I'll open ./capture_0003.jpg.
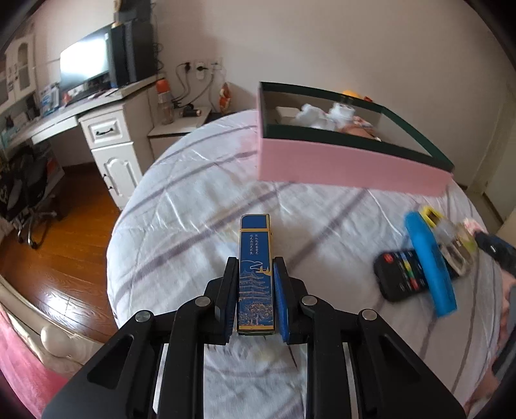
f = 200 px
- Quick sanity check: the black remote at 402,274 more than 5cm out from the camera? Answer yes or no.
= Yes.
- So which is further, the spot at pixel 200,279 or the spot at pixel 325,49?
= spot at pixel 325,49
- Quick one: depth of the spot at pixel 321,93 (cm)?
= 32
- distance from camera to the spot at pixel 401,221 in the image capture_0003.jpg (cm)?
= 16
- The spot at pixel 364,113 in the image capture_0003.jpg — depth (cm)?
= 34
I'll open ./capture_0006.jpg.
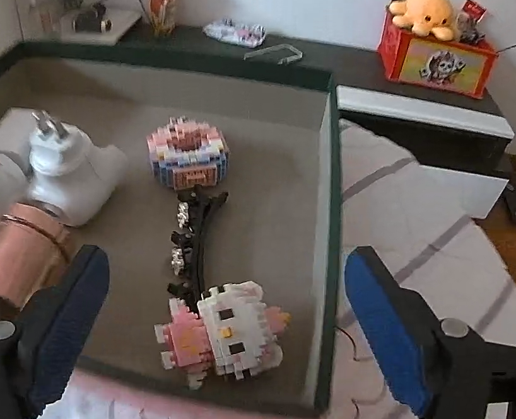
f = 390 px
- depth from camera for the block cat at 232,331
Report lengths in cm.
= 16
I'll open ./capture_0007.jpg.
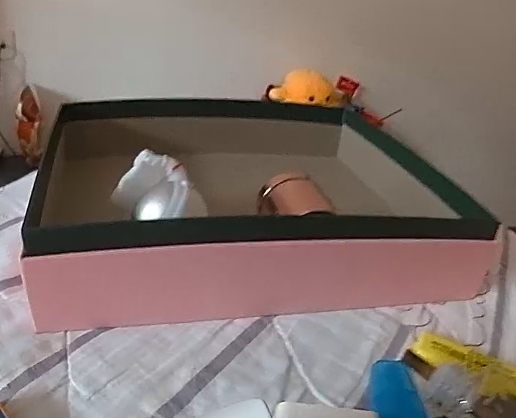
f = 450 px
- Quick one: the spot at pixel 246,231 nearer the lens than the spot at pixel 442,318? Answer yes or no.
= Yes.
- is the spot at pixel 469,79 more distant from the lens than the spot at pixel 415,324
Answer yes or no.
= Yes.
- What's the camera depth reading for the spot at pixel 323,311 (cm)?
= 25
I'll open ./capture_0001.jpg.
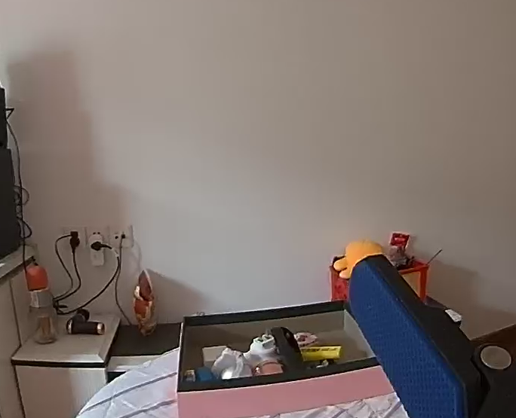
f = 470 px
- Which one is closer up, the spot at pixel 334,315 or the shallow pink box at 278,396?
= shallow pink box at 278,396
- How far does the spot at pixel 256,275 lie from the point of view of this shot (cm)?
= 172
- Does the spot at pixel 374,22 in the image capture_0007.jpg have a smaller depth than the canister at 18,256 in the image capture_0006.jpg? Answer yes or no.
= No.
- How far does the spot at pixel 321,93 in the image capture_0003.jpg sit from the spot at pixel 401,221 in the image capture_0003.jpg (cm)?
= 29
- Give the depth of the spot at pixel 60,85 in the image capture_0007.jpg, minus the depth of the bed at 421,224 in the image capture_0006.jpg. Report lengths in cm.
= 93
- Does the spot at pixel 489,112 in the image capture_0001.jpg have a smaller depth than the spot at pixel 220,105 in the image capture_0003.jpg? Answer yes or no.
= No.
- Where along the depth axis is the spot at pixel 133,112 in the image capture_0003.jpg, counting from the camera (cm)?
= 72
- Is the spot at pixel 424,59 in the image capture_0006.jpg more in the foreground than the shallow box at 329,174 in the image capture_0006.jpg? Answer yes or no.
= No.
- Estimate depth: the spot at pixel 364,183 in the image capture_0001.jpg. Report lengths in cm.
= 176
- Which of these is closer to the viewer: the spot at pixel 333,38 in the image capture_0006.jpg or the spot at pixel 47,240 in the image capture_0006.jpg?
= spot at pixel 47,240 in the image capture_0006.jpg
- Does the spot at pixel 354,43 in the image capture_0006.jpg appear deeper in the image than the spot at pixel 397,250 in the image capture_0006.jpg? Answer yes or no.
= Yes.
